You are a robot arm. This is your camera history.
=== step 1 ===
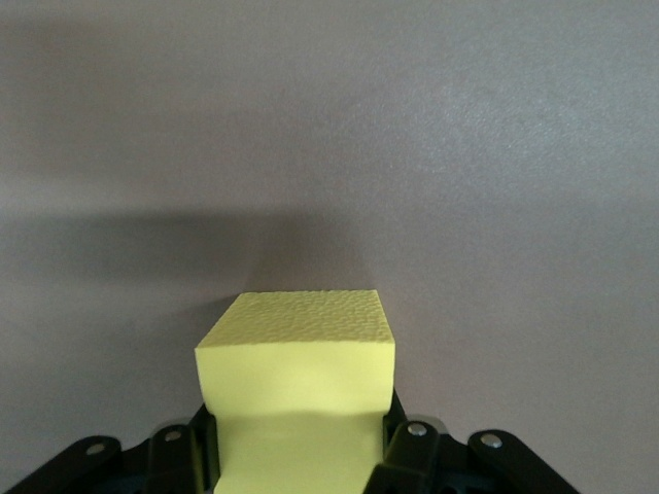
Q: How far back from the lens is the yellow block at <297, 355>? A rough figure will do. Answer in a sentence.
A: Along the camera's viewing axis, the yellow block at <297, 355> is 11 centimetres out.
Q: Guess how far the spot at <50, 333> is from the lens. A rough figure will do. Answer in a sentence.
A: Seen from the camera, the spot at <50, 333> lies at a depth of 18 centimetres.
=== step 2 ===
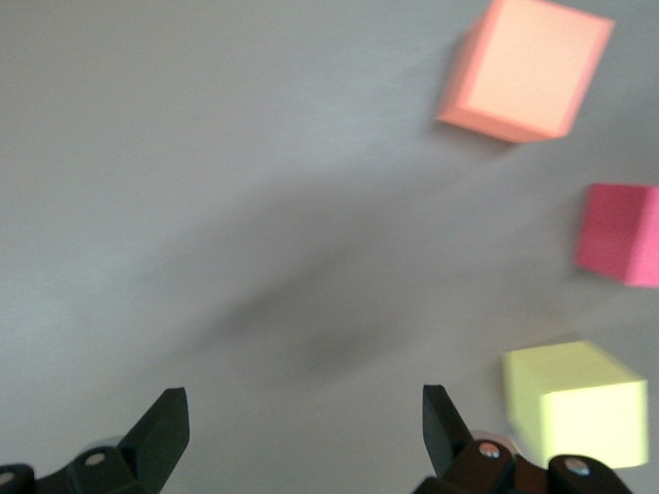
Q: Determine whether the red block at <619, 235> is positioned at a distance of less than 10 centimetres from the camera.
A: no
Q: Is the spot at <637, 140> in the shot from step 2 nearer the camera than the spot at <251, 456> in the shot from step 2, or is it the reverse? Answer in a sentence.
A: Comparing the spot at <637, 140> in the shot from step 2 and the spot at <251, 456> in the shot from step 2, the smaller distance from the camera belongs to the spot at <637, 140> in the shot from step 2.
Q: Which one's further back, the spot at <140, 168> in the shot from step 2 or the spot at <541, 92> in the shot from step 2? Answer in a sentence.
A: Of the spot at <140, 168> in the shot from step 2 and the spot at <541, 92> in the shot from step 2, the more distant from the viewpoint is the spot at <140, 168> in the shot from step 2.
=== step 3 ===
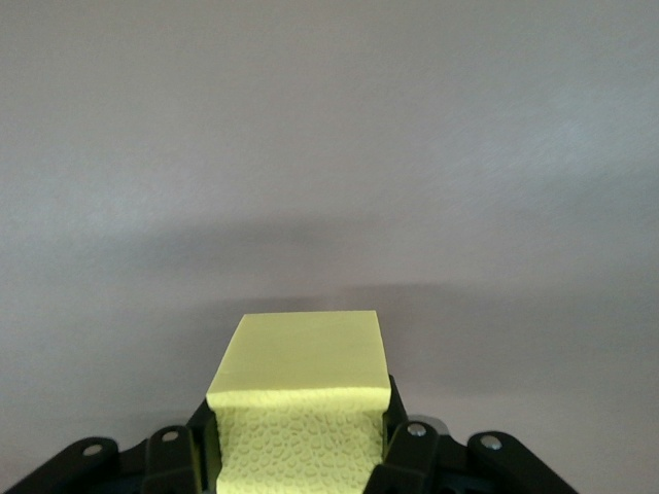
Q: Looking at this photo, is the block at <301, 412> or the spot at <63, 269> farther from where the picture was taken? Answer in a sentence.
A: Of the block at <301, 412> and the spot at <63, 269>, the more distant from the viewpoint is the spot at <63, 269>.
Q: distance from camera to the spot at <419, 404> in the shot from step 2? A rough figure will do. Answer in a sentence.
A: The distance from the camera to the spot at <419, 404> in the shot from step 2 is 32 centimetres.
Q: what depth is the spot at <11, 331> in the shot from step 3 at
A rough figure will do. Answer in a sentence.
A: The distance from the camera to the spot at <11, 331> in the shot from step 3 is 28 centimetres.
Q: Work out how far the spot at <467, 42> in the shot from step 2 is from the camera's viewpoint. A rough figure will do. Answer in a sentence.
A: The spot at <467, 42> in the shot from step 2 lies at roughly 26 centimetres from the camera.
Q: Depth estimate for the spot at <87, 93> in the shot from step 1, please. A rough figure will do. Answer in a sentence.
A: The distance between the lens and the spot at <87, 93> in the shot from step 1 is 16 centimetres.
